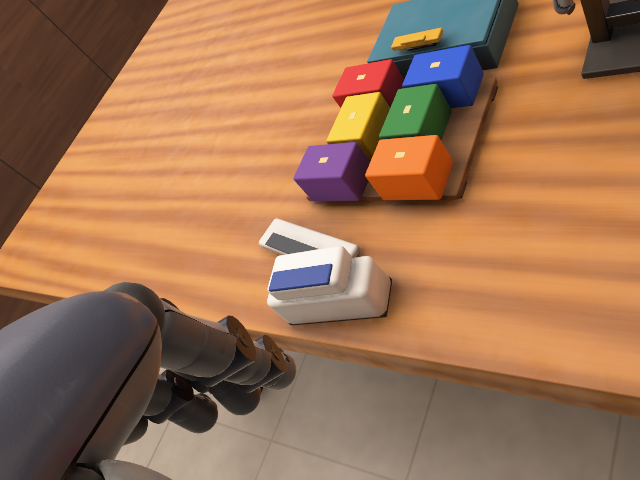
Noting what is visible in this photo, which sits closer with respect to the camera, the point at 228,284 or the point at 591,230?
the point at 591,230

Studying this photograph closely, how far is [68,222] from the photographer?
118.0 centimetres

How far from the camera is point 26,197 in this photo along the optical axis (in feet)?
8.02

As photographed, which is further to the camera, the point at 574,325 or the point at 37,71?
the point at 37,71

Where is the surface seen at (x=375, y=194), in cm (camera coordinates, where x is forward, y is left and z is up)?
(74.4, -6.8, 5.6)

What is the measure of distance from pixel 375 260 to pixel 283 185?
23.4 centimetres

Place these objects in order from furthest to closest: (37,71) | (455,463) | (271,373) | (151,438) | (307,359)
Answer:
(37,71) → (151,438) → (307,359) → (455,463) → (271,373)

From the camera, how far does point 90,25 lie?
263.8 cm

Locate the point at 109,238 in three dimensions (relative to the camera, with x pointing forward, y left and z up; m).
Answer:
(1.061, 0.367, 0.003)

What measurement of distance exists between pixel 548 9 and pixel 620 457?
2.743 ft

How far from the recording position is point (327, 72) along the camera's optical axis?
38.81 inches

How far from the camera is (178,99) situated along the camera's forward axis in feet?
4.02

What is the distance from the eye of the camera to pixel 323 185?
2.463 feet

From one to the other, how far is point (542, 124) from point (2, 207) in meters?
2.25

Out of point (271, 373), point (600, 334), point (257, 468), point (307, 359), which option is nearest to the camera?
point (271, 373)

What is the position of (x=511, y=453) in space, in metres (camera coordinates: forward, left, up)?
(1.252, -0.394, -0.439)

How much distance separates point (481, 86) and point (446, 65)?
5.6 centimetres

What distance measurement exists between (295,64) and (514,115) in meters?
0.46

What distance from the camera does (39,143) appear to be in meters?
2.48

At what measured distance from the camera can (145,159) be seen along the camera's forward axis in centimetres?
115.6

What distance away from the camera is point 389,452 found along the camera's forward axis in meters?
1.40

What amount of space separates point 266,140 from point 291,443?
891mm
